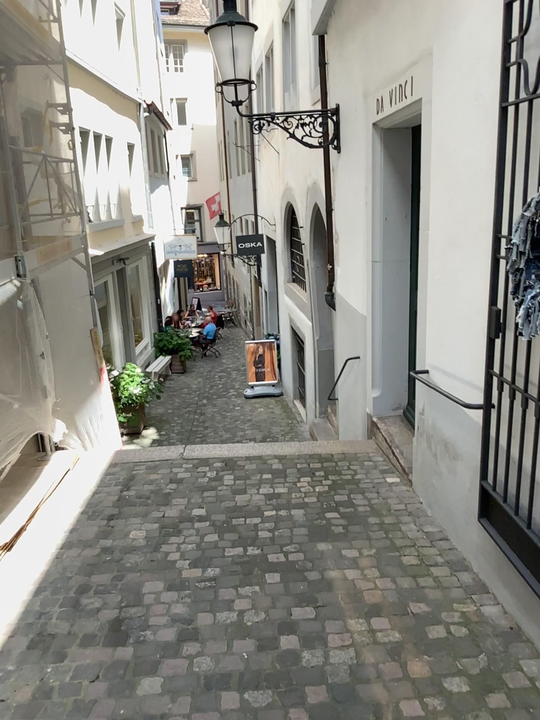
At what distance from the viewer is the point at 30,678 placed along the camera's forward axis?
7.42ft

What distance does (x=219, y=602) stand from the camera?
271cm

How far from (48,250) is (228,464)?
2.29 metres

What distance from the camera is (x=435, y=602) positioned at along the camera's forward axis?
8.64ft

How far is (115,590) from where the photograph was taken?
286 centimetres

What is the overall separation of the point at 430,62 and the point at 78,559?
3190 mm

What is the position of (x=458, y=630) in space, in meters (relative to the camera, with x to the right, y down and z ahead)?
(0.76, 1.10, 2.43)

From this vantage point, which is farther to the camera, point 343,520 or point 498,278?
point 343,520

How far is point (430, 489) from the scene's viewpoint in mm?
3617

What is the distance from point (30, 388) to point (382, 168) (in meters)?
3.16

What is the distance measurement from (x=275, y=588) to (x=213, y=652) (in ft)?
1.75

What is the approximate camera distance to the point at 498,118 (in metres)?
2.28

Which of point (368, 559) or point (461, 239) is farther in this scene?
point (368, 559)

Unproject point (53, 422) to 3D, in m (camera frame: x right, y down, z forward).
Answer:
(-1.68, 0.49, 4.64)

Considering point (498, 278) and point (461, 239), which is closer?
point (498, 278)

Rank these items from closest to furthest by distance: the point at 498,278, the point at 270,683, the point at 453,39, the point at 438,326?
the point at 270,683, the point at 498,278, the point at 453,39, the point at 438,326

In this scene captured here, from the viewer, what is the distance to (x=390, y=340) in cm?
495

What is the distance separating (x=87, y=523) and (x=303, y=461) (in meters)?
1.73

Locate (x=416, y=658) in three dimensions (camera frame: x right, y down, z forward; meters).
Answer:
(0.55, 1.13, 2.26)

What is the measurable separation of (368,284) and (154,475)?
229cm

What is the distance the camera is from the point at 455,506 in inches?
121

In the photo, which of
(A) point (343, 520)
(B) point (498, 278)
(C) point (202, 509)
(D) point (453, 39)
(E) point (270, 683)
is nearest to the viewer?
(E) point (270, 683)

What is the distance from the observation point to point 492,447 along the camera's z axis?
2.53 meters
